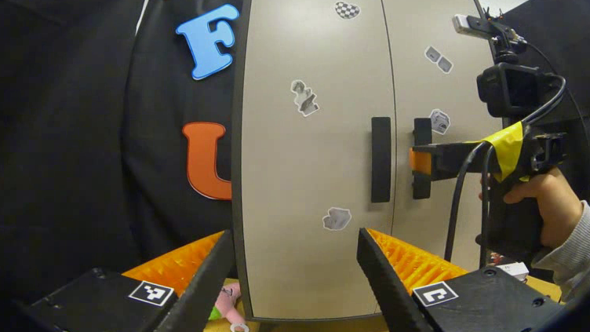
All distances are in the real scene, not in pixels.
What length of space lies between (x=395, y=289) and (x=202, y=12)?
40.45 inches

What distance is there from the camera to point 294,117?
0.356m

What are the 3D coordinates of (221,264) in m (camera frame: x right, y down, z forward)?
(-0.042, 0.066, 0.132)

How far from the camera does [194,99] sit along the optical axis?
2.460ft

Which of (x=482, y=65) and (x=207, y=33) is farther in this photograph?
(x=207, y=33)

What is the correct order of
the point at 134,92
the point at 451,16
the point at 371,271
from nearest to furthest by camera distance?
the point at 371,271 → the point at 451,16 → the point at 134,92

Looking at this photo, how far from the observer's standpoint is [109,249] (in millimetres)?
579

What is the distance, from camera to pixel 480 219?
1.271 ft

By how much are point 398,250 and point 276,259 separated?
29.9 cm

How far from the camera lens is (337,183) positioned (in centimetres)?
36.7

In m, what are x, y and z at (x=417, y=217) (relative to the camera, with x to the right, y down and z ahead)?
(0.200, 0.104, 0.376)

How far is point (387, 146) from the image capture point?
12.89 inches

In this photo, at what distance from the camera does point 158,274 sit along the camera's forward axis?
9.4 cm

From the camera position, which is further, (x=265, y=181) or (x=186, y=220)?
(x=186, y=220)

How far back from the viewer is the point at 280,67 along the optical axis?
0.347 metres

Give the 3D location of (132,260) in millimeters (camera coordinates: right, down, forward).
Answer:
(-543, 395, 667)

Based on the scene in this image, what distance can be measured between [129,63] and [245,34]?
2.127 ft

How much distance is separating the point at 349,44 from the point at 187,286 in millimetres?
397

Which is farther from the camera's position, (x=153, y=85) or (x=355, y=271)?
(x=153, y=85)

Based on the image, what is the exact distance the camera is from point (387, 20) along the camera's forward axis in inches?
13.24

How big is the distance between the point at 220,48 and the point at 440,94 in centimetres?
71.5

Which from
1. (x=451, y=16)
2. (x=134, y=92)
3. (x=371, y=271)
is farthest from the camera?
(x=134, y=92)

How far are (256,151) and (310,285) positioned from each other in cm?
27.4
